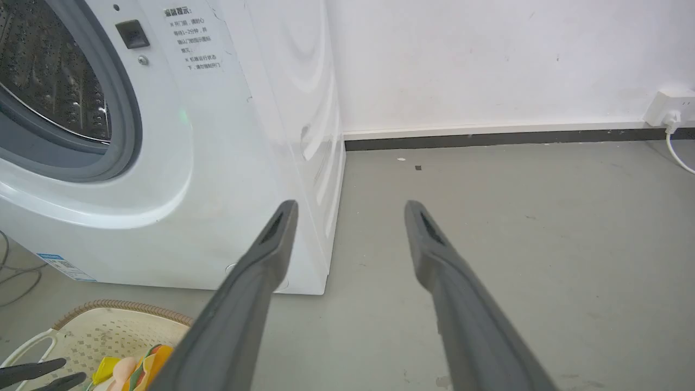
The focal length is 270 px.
lens-to-surface at [617, 160] distance: 0.71 m
the washing machine at [216, 135] depth from viewpoint: 0.27 m
camera range to the surface at [320, 244]: 0.49 m
sensor-to-surface at [175, 232] distance: 0.40 m
